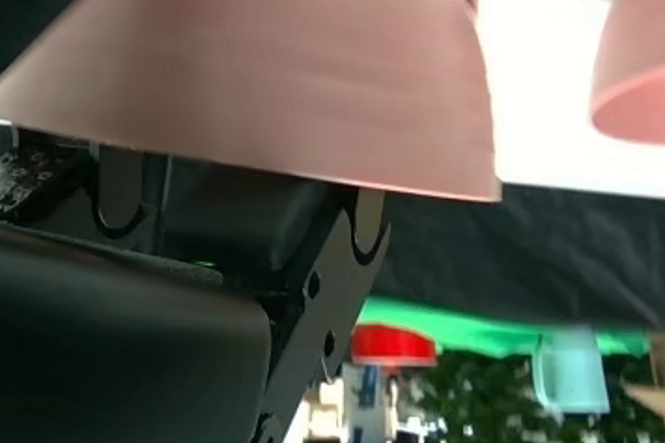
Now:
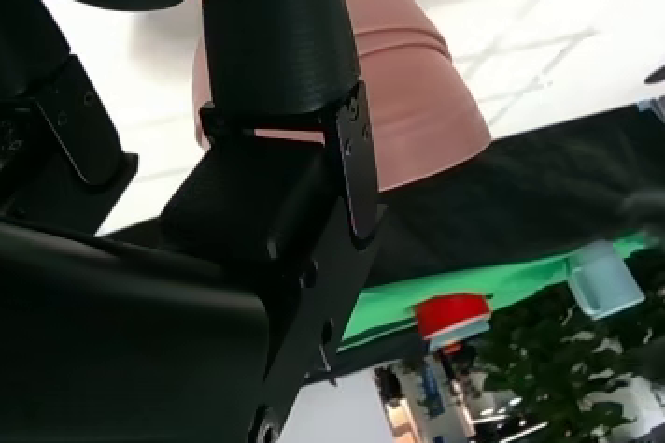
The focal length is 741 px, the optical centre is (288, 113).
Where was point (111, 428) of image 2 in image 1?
on the gripper
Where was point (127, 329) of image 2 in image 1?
on the gripper
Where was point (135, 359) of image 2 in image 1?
on the gripper
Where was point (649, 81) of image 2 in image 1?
out of view
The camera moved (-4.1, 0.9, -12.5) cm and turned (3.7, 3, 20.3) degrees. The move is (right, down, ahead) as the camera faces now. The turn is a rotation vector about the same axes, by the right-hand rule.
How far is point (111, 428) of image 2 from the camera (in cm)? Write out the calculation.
In image 1: it moves with the camera, so can't triangulate
Depth by eye ≈ 7.2 cm
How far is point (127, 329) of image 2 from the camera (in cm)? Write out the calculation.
In image 1: it moves with the camera, so can't triangulate
Depth by eye ≈ 7.3 cm
